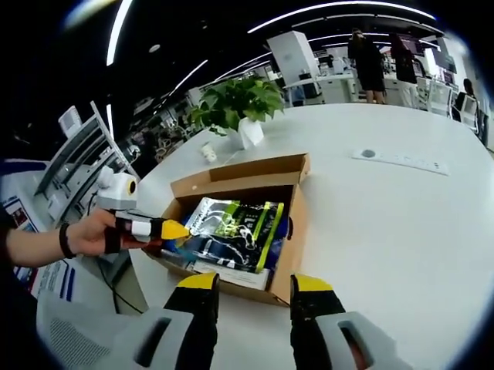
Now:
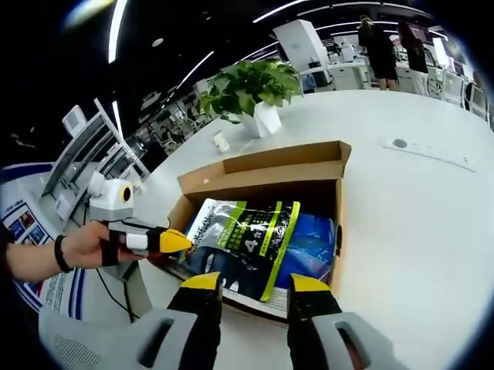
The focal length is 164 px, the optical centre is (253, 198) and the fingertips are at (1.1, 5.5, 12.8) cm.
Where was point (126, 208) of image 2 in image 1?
[130, 200]
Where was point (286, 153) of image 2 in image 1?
[260, 165]
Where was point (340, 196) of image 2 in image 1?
[293, 198]
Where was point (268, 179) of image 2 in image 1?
[246, 185]
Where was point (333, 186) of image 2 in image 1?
[291, 190]
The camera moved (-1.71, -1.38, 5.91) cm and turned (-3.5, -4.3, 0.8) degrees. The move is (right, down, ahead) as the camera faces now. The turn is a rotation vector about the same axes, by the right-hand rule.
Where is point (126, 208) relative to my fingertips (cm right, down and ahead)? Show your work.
In image 1: (130, 200)
Lens distortion: too large to triangulate
Depth ~ 20.4 cm
Right of the camera ~ -20.6 cm
Down from the camera ~ 1.6 cm
From the fingertips = (right, down, depth) - fingertips = (-20.6, 1.6, 20.4) - (1.1, 5.5, 12.8) = (-21.7, -3.9, 7.6) cm
Between the fingers? no
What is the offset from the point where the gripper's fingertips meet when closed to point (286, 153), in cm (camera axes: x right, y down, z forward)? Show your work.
In image 1: (260, 165)
Lens distortion: too large to triangulate
Depth ~ 34.0 cm
Right of the camera ~ 7.1 cm
Down from the camera ~ -9.7 cm
From the fingertips = (right, down, depth) - fingertips = (7.1, -9.7, 34.0) - (1.1, 5.5, 12.8) = (6.0, -15.2, 21.2) cm
Between the fingers? no
